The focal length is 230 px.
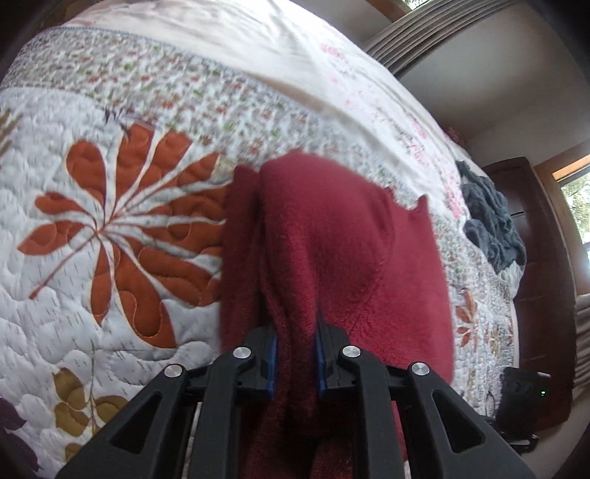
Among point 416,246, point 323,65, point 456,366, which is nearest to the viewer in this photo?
point 416,246

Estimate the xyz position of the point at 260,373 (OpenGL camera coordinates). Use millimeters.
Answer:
(-12, -41, -67)

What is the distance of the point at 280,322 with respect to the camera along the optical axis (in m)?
0.088

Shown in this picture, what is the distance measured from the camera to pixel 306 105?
27.9cm

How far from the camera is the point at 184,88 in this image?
0.166 m

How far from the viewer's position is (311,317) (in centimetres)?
8.7

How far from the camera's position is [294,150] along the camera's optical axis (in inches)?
9.22

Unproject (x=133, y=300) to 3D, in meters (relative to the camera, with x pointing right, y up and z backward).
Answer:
(-0.089, -0.027, -0.100)

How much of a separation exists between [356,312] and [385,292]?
2.9cm

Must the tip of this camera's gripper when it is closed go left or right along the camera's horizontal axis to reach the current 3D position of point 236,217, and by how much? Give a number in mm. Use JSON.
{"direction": "left", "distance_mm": 41}

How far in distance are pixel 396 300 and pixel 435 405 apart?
9.8 cm

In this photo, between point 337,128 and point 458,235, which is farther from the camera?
point 458,235

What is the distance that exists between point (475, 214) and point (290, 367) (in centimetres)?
93.4

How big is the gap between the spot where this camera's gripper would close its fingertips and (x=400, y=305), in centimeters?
7.1

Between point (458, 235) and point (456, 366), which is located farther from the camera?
point (458, 235)

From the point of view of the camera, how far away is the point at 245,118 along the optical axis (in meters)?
0.206

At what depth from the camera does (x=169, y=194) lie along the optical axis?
0.134 meters

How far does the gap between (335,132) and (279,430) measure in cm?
33.5

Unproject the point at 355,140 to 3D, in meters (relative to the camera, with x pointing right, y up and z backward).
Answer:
(0.094, 0.173, -0.316)

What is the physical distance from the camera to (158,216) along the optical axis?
4.92 inches

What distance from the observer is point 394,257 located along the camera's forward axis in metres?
0.154

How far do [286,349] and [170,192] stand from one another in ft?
0.409

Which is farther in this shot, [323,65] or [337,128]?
[323,65]

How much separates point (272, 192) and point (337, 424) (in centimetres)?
11.6

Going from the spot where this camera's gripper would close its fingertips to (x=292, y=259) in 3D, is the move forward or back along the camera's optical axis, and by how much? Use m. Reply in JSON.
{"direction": "back", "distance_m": 0.032}

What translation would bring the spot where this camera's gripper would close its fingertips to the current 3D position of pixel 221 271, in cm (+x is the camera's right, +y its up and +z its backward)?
(-4.7, 2.2, -1.1)

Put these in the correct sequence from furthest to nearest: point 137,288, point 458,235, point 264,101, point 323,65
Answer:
point 458,235 > point 323,65 > point 264,101 > point 137,288
